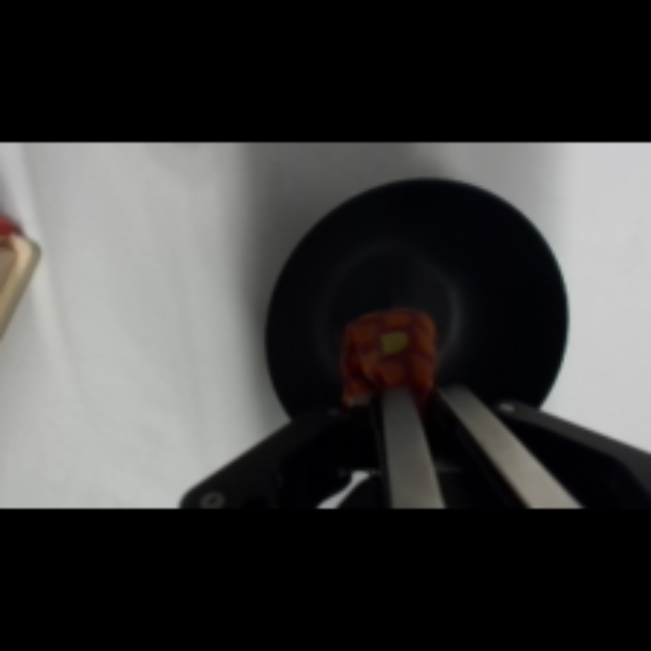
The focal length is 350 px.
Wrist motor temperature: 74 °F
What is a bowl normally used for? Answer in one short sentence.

A bowl is normally used for holding food.

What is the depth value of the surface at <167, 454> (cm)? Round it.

27

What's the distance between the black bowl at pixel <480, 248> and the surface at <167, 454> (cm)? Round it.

27

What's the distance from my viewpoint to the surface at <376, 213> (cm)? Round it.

21

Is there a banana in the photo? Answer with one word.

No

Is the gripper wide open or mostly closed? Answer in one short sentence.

The gripper is mostly closed, with only a small gap between its fingers.

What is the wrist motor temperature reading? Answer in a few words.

74 °F

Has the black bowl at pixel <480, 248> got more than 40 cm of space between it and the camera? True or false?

false

